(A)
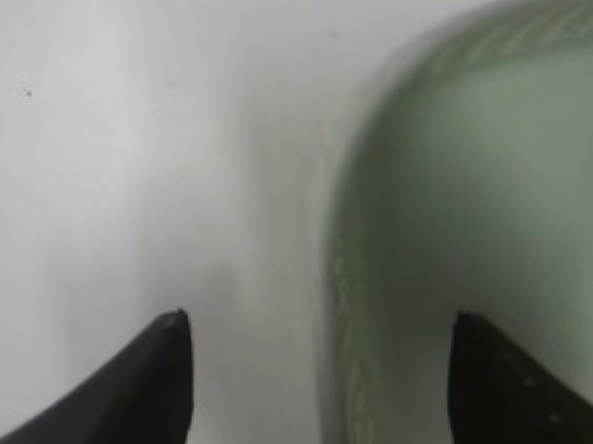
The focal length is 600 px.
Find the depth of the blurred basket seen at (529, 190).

around 6.2 in

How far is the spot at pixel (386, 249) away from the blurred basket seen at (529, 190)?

around 1.6 in

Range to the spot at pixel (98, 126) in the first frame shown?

around 5.8 in

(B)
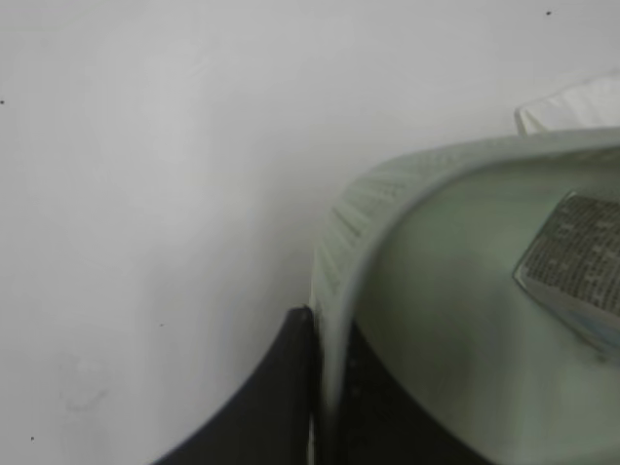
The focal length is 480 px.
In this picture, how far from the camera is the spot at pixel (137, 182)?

around 7.1 in

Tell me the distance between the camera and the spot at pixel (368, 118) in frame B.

around 7.4 in

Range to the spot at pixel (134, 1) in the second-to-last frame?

around 5.6 in

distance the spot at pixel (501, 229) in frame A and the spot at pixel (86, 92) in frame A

around 4.3 in

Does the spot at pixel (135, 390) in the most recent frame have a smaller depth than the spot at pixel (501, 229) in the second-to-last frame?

no

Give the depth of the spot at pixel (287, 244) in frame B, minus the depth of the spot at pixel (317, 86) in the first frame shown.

1.7 in

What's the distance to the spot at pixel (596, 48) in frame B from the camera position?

around 7.6 in

